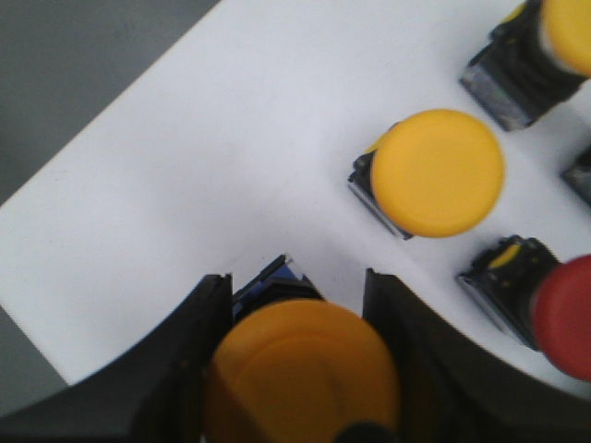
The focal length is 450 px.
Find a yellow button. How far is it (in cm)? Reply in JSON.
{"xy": [438, 166], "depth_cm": 13.0}
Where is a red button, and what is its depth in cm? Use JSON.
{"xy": [563, 305], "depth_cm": 12.9}
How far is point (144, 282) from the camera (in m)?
0.209
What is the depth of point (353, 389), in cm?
8.6
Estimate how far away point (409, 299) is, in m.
0.109
